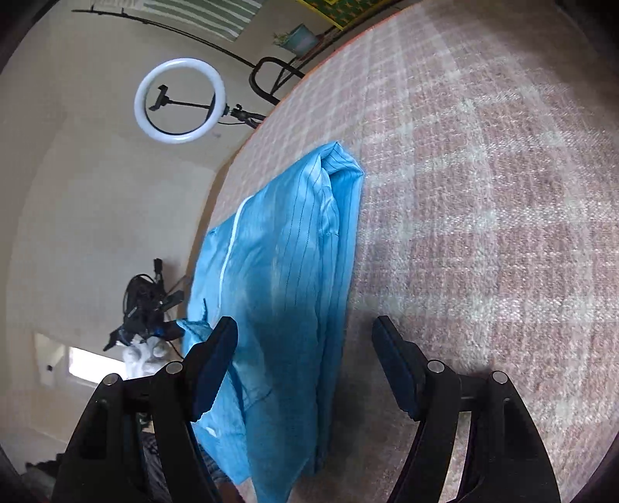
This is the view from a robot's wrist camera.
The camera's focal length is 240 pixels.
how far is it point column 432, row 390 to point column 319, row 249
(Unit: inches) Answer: 4.1 in
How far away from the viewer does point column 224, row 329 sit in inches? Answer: 4.0 in
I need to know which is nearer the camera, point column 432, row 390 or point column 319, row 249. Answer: Point column 432, row 390
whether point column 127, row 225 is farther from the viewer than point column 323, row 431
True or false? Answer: True
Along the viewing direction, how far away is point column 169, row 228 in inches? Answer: 100.6 in
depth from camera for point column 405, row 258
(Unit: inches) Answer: 4.8 in
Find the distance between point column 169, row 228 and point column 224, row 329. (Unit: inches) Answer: 116.4 in
